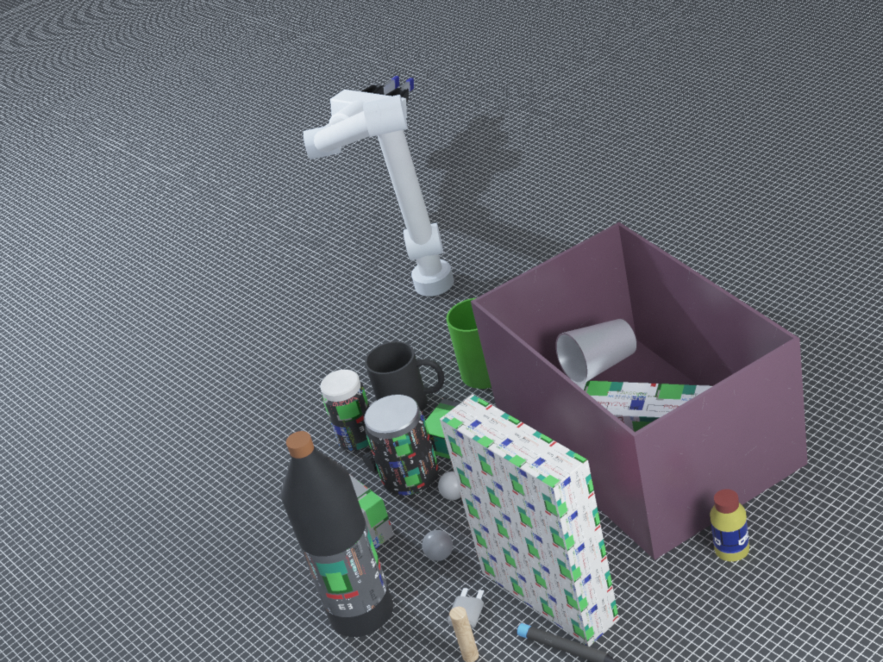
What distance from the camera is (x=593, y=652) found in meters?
1.67

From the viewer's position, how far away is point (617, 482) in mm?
1770

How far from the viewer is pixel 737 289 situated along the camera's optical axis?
2.19 meters

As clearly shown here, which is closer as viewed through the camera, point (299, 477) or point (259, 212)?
point (299, 477)

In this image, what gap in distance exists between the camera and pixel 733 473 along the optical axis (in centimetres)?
178.8

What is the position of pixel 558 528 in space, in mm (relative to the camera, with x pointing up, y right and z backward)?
(-227, 134, -1579)

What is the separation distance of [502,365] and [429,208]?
0.69m

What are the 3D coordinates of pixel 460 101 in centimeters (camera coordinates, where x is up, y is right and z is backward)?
(47.8, 3.9, -286.7)

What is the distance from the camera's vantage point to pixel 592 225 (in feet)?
7.91

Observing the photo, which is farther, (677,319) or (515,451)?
(677,319)

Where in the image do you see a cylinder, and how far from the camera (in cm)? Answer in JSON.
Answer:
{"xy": [464, 633], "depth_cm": 168.5}

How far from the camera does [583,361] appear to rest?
199.7 centimetres

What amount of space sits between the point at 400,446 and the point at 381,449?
0.093 ft

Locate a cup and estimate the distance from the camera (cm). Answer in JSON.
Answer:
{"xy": [594, 349], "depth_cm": 193.2}

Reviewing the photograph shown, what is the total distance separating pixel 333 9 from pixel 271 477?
1643mm

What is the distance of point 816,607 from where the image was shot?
1.67 meters

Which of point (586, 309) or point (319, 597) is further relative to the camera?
point (586, 309)

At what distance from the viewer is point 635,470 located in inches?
66.85

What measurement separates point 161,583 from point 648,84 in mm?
1429
